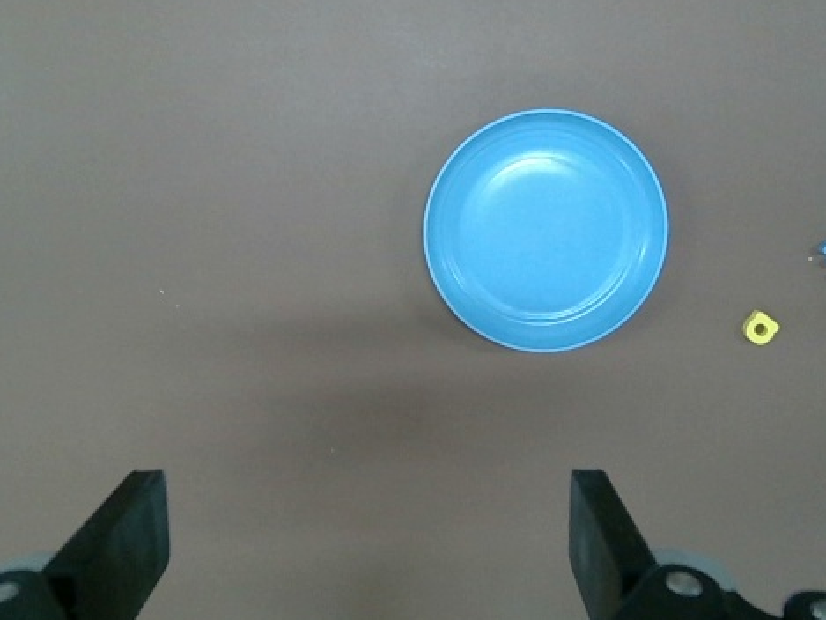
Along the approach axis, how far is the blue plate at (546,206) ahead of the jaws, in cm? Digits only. 40.7
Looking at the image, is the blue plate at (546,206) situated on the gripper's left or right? right
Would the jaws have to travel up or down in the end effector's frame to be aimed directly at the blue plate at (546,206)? up
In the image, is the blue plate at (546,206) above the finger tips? yes
